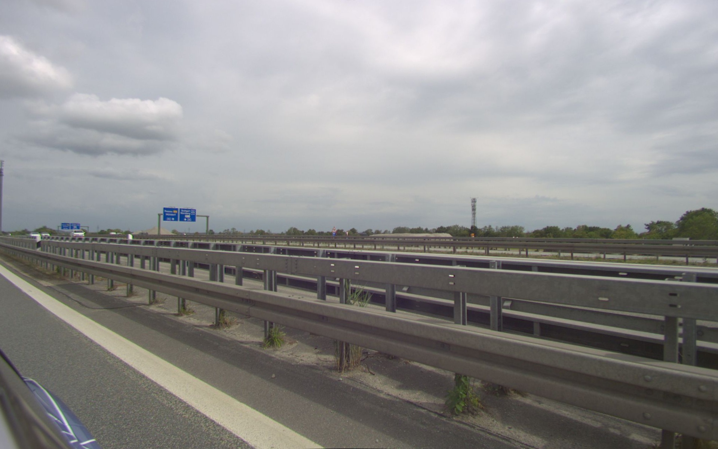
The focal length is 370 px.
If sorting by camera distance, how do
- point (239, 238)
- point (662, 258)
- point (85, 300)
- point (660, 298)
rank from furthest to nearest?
point (239, 238), point (662, 258), point (85, 300), point (660, 298)

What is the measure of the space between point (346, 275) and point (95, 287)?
23.6 ft

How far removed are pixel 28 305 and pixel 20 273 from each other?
369 inches

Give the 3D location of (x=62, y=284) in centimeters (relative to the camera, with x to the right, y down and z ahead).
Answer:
(-843, 174, 1081)

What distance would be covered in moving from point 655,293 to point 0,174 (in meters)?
64.5

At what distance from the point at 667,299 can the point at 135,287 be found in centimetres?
1122

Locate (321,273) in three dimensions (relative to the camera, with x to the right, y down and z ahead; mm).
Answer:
(-1122, 1698, 13007)

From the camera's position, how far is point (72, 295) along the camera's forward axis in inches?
349

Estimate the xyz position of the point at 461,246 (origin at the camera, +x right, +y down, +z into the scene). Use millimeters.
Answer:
(5989, 1255, 20619)

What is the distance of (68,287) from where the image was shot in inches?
397

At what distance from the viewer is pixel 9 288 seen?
1020 centimetres

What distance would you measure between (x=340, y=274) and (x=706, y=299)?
11.0 metres

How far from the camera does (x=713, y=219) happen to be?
68999 millimetres

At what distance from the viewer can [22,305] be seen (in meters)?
7.76

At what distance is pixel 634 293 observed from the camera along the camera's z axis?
2151 mm

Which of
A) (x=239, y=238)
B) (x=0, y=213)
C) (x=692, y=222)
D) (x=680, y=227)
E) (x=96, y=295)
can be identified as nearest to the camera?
(x=96, y=295)

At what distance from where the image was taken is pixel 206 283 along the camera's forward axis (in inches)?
429

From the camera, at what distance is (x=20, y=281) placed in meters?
11.6

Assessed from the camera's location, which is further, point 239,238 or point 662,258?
point 239,238

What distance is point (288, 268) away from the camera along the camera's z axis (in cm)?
1477

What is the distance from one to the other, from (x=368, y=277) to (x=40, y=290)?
8.90m

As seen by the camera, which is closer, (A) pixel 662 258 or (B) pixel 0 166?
(A) pixel 662 258

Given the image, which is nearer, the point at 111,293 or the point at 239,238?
the point at 111,293
